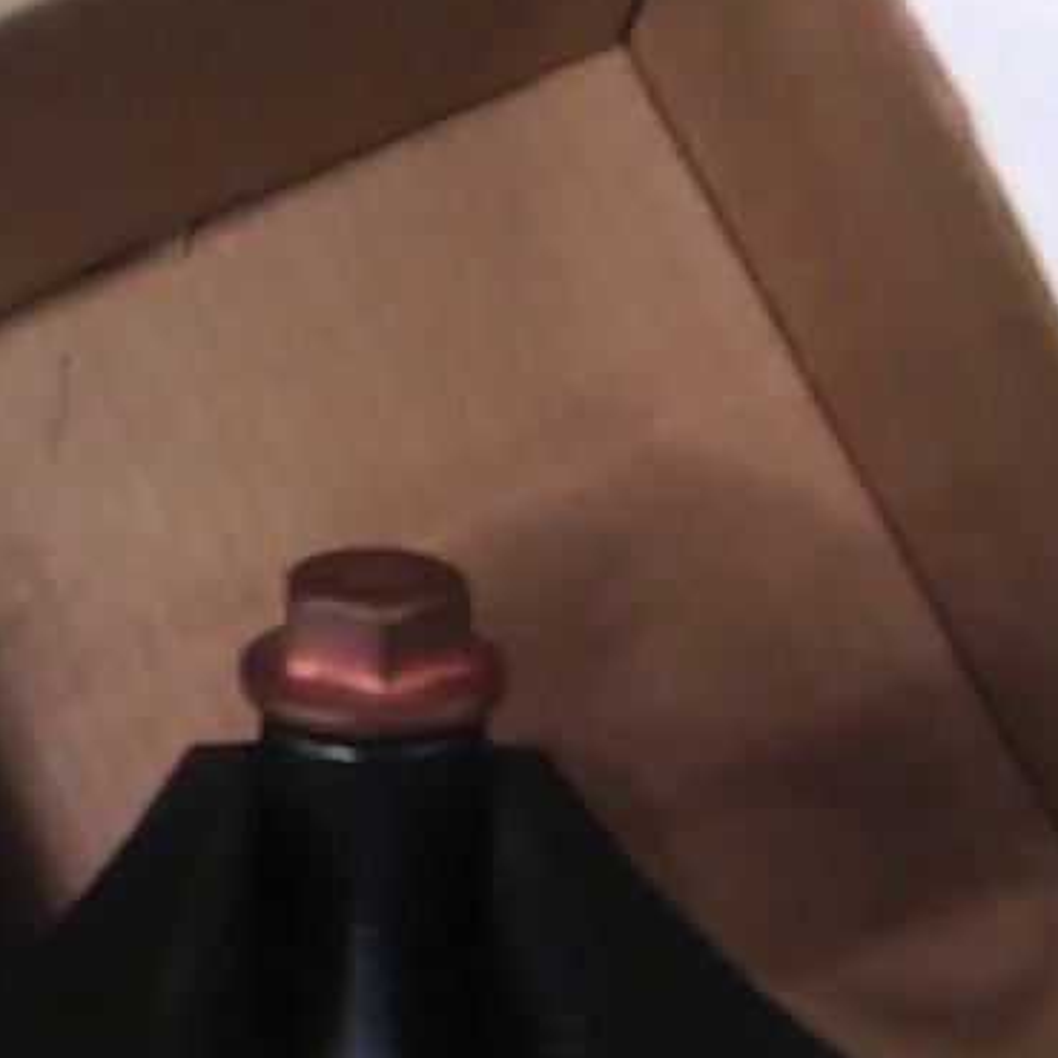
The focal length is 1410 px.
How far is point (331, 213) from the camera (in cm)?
15.2
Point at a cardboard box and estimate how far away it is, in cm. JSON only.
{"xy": [594, 268], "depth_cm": 15.1}
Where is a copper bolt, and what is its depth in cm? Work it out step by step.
Location: (377, 655)
Edges: (372, 549), (372, 735)
Span in the image = 735 − 549 = 186 px
Real span ≈ 1.4 cm
Distance from the camera = focal length × real span / span in the image = 1410 × 1.4 / 186 = 10.6 cm
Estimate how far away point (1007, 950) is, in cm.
13.7
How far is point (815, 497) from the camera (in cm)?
14.6
